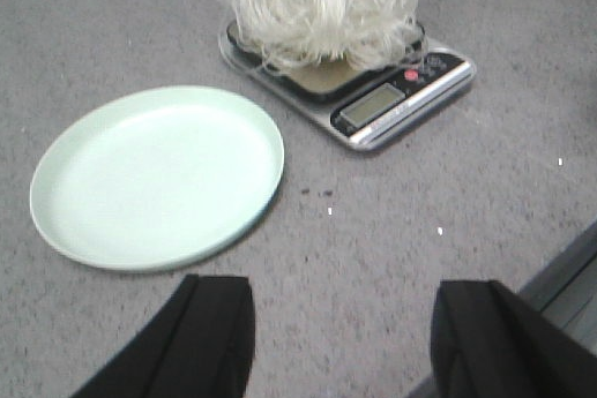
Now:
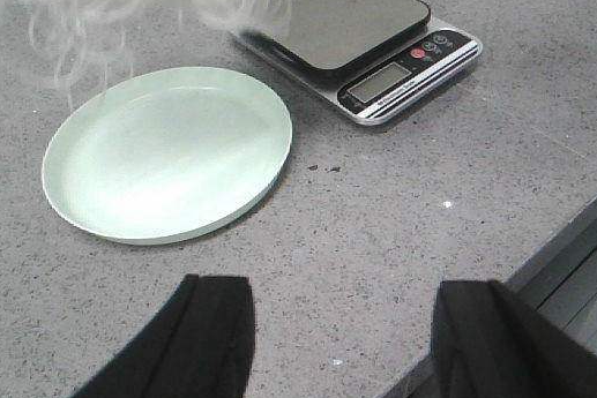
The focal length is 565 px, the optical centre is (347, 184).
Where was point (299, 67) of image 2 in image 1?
[292, 88]
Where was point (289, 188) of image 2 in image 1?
[280, 213]
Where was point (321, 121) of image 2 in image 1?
[314, 144]
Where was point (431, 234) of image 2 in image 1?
[423, 262]
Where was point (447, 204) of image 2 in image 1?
[440, 231]
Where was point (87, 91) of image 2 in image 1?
[77, 109]
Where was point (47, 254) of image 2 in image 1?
[36, 280]
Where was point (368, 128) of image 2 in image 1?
[361, 153]
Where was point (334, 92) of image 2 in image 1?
[327, 115]
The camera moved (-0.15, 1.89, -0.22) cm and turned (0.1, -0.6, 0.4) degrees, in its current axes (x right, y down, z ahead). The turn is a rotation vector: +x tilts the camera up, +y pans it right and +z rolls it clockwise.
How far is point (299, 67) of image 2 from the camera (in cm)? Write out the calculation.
Match in image 1: (292, 88)
Lens distortion: small
Without the rotation = (292, 88) rotated by (-0.1, 0.6, -0.4) degrees = (297, 89)
Disparity in y = 89 − 67 = 22 px
Pixels from centre = 89 − 184 = -95 px
Depth = (focal length × move down − pixels from centre × move ahead) / disparity = (565 × 1.89 − (-95) × (-0.22)) / 22 = (1067.85 − 20.9) / 22 = 1046.95 / 22 = 47.6 cm
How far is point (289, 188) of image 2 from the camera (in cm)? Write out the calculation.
Match in image 1: (280, 213)
Lens distortion: small
Without the rotation = (280, 213) rotated by (-0.1, 0.6, -0.4) degrees = (286, 214)
Disparity in y = 214 − 188 = 26 px
Pixels from centre = 214 − 184 = 30 px
Depth = (focal length × move down − pixels from centre × move ahead) / disparity = (565 × 1.89 − 30 × (-0.22)) / 26 = (1067.85 − (-6.6)) / 26 = 1074.45 / 26 = 41.3 cm
